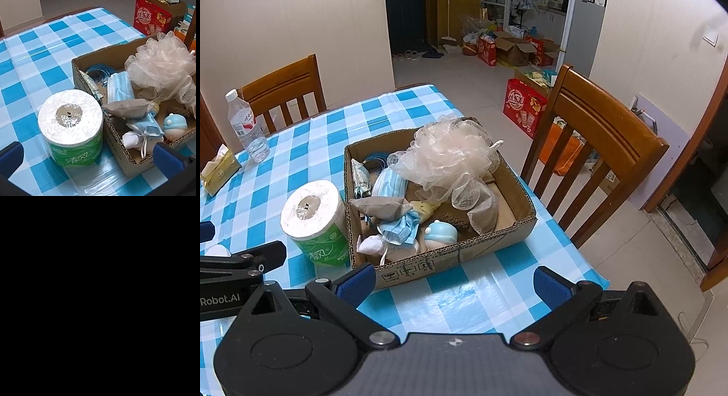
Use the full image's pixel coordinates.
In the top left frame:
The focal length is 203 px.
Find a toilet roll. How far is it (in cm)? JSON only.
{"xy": [70, 124], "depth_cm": 29.0}
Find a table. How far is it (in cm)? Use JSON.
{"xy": [9, 65], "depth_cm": 53.8}
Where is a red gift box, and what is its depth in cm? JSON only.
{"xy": [150, 18], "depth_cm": 176.6}
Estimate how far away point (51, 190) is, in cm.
31.8
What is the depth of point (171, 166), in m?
0.107
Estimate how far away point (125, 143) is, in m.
0.309
